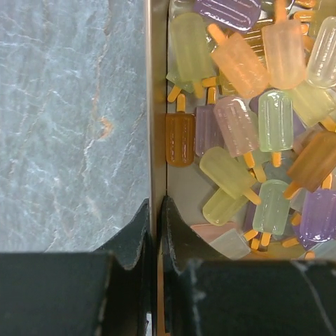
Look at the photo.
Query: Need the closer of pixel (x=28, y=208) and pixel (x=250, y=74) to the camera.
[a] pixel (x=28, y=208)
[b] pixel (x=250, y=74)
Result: [b]
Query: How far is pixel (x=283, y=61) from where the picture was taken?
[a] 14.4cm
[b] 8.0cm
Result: [a]
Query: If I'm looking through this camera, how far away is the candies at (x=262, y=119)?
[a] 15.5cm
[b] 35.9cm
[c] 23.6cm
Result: [a]
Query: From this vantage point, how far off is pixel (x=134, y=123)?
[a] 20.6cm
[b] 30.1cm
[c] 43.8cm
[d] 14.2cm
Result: [a]
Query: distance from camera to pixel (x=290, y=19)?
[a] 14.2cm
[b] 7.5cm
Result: [a]
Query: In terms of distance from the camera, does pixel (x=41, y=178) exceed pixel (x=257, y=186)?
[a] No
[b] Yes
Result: [b]
